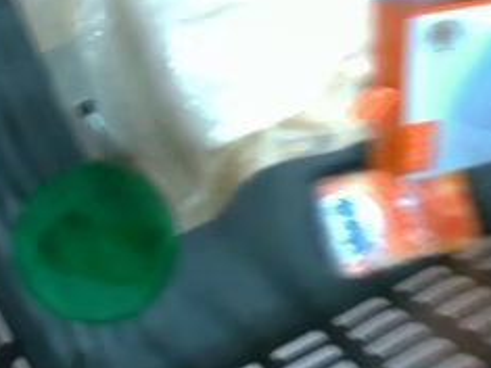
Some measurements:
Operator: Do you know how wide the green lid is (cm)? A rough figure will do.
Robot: 6 centimeters
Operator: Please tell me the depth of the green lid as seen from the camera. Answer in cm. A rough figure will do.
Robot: 27 centimeters
